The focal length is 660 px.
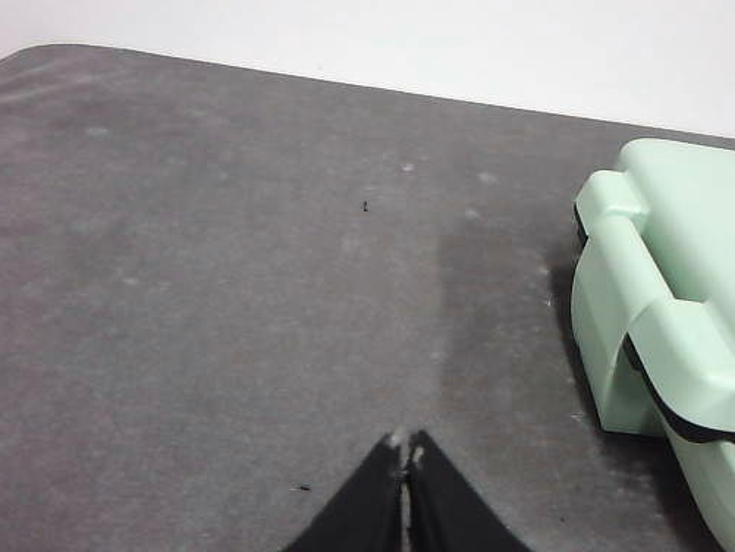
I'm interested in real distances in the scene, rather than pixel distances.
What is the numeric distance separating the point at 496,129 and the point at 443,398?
382 mm

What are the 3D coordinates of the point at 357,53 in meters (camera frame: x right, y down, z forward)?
(-0.010, -0.224, 0.680)

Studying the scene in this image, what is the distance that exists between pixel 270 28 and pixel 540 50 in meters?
0.27

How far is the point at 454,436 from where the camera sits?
281mm

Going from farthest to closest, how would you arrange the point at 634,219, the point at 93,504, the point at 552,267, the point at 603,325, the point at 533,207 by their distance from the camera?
the point at 533,207 → the point at 552,267 → the point at 634,219 → the point at 603,325 → the point at 93,504

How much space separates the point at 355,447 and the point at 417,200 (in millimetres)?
240

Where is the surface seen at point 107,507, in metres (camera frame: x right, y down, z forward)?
(-0.090, 0.081, 0.236)

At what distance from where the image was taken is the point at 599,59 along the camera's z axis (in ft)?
2.20

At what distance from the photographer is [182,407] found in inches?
11.01

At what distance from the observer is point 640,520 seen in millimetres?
253

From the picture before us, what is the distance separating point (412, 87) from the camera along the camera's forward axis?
69.4 cm

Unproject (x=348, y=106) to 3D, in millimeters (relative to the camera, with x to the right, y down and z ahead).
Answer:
(-17, -156, 621)

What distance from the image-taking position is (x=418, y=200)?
47.3 centimetres

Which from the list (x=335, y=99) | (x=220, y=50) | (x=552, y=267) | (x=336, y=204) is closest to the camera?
(x=552, y=267)

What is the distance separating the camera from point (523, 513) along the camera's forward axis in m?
0.25

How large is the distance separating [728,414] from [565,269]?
0.21 meters

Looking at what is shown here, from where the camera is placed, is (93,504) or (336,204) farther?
(336,204)

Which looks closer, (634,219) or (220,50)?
(634,219)

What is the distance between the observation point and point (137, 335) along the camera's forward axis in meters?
0.32

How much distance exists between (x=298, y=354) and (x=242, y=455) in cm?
6.6

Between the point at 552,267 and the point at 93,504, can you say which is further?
the point at 552,267

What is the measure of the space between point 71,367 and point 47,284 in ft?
0.22

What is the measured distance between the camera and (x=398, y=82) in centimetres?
69.3
